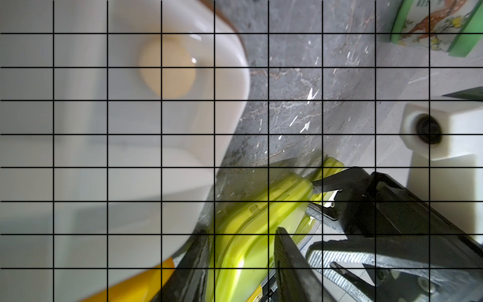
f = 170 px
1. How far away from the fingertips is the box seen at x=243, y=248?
0.011 m away.
